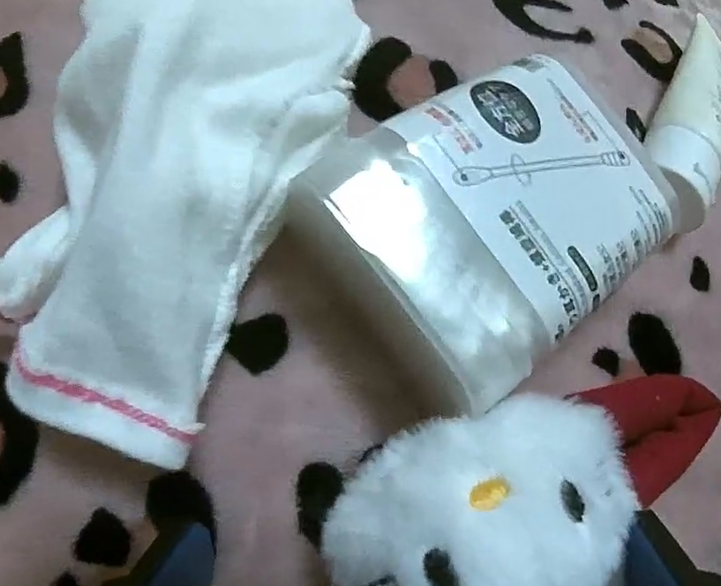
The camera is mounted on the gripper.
Point (92, 511) to point (606, 204), how far (cm)?
about 13.5 cm
How far is point (92, 511) from me, looking through this camera (cm)?
about 10.6 cm
Camera distance of point (32, 466) (cm)?
about 10.6 cm
Would you say point (260, 542) lies more than 5 cm from where the camera is? Return a boolean.
true
Which is the closer of the two, point (519, 248) or point (556, 531)?
point (556, 531)
